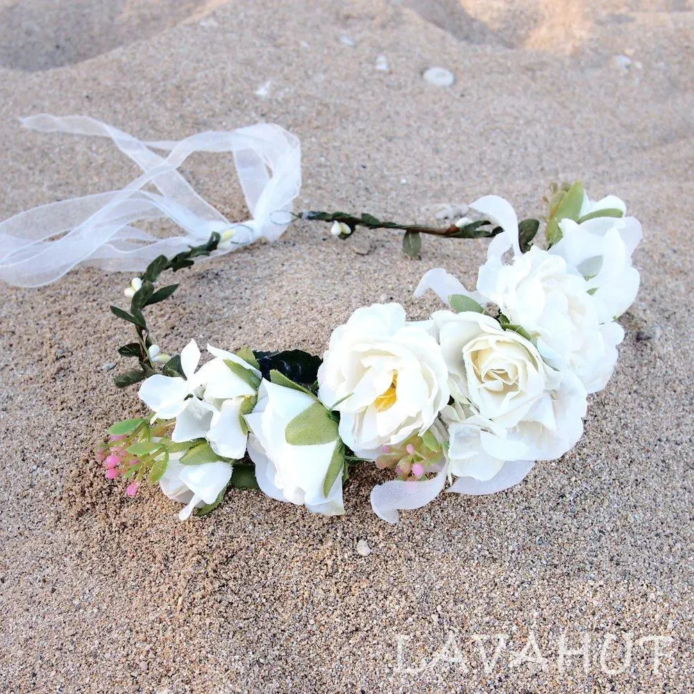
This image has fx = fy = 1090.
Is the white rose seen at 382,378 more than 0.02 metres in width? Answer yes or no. yes
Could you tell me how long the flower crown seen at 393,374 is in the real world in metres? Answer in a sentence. The length of the flower crown seen at 393,374 is about 0.200 metres.
